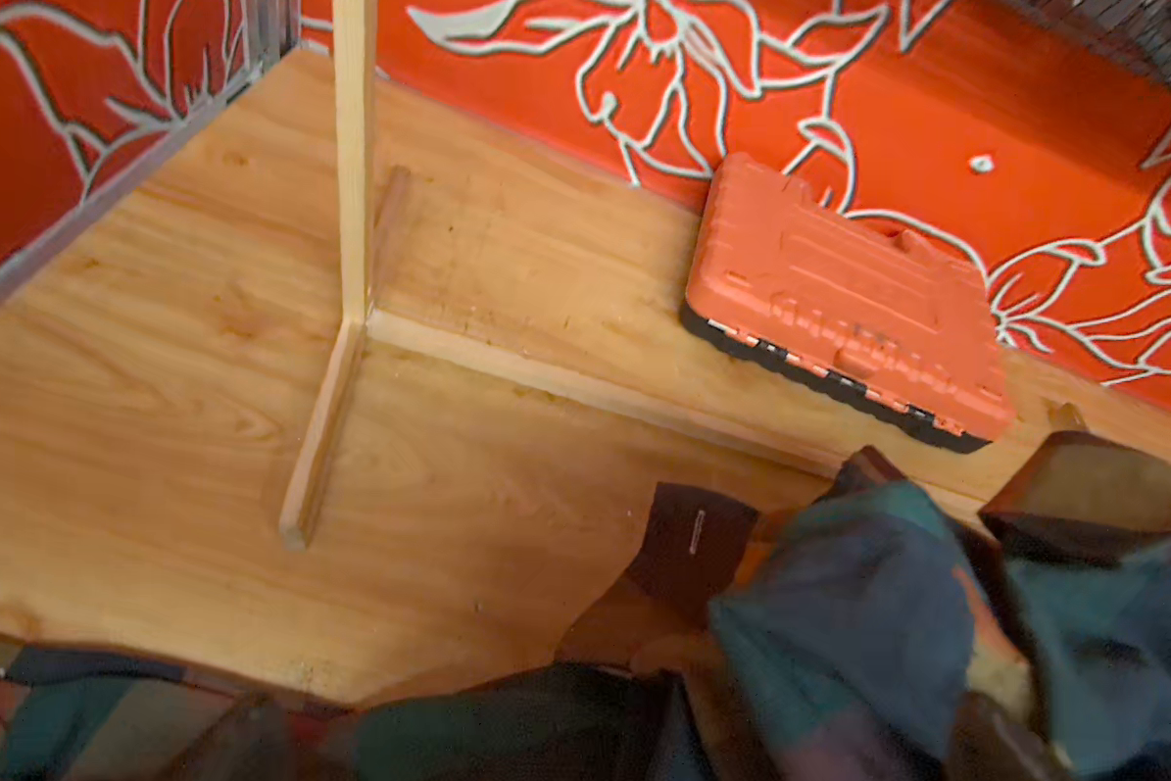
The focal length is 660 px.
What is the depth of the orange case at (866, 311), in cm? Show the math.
Physical span ≈ 26.4 cm
Endpoints: (699, 236), (1003, 373)
Span in the image = √((1003 - 699)² + (373 - 236)²) = 333 px
Distance = focal length × physical span / span in the image = 660 × 26.4 / 333 = 52.3 cm
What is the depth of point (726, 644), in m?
0.166
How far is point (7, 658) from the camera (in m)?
0.262
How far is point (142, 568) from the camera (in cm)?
30.2
